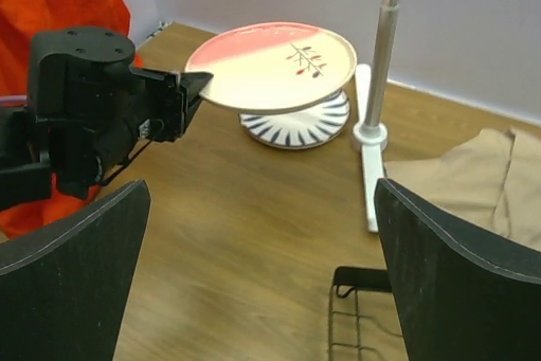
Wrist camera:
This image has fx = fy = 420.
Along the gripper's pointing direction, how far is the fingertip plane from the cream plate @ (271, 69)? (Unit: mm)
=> 311 mm.
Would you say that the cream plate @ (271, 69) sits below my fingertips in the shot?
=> No.
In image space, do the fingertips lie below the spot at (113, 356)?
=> No.
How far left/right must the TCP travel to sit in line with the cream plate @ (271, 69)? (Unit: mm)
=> 3 mm to the right.
